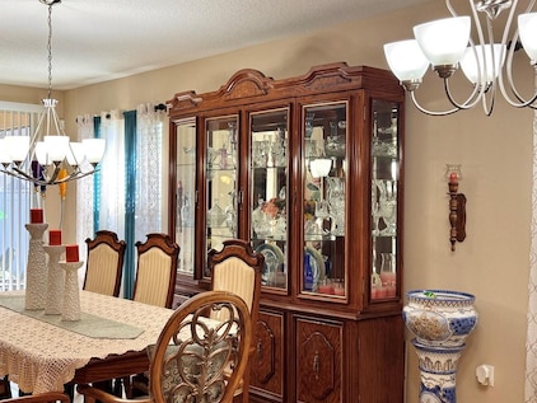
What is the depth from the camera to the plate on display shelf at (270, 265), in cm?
461.7
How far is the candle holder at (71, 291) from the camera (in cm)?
355.7
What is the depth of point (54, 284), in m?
3.730
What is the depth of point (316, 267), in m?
4.309
